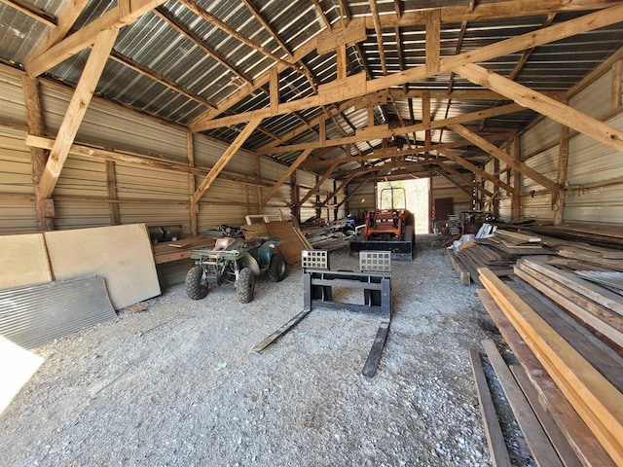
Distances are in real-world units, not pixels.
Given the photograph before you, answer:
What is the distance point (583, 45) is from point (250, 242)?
6118 millimetres

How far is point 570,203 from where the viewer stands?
4938 mm

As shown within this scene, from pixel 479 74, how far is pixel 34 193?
6.54 m

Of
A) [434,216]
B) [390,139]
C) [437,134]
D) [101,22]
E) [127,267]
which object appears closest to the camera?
[101,22]

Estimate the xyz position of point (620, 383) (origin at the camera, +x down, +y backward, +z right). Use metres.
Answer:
(0.66, -1.06, 1.35)

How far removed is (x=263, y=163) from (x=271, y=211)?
1.73m

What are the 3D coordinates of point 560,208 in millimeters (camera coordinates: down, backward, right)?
(-520, -5074, 5212)

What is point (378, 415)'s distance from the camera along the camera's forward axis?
1.61 m

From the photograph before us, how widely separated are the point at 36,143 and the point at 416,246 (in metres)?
9.60

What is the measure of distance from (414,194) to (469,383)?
52.6 feet

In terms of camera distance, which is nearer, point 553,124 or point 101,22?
point 101,22

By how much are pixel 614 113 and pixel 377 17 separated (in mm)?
3866

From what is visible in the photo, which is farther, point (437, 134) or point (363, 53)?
point (437, 134)

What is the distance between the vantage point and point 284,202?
9.91 metres

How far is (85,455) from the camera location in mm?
1406

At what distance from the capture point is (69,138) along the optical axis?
3332 millimetres

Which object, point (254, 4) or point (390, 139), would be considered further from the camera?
point (390, 139)

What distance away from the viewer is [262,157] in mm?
8523

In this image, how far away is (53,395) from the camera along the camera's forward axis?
1.90 m

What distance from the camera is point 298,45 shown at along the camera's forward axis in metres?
4.46

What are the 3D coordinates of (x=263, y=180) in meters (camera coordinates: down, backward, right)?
(-1.86, -8.51, -1.69)

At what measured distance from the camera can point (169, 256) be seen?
14.8ft

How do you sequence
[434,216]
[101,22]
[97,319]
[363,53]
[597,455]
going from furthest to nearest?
[434,216] → [363,53] → [97,319] → [101,22] → [597,455]
